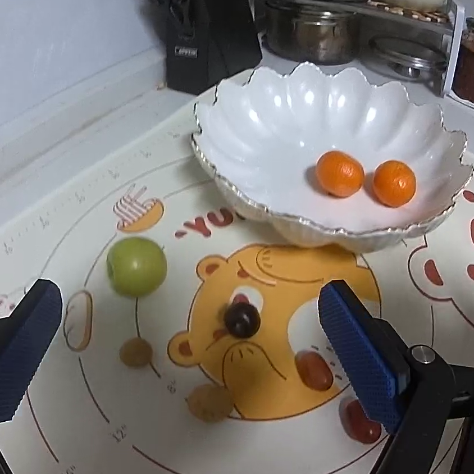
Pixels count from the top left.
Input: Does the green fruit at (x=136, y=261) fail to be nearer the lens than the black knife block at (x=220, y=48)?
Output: No
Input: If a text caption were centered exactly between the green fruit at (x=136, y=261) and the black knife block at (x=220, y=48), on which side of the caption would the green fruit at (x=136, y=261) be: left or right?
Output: Left
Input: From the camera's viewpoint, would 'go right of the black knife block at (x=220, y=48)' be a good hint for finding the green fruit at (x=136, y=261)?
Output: No
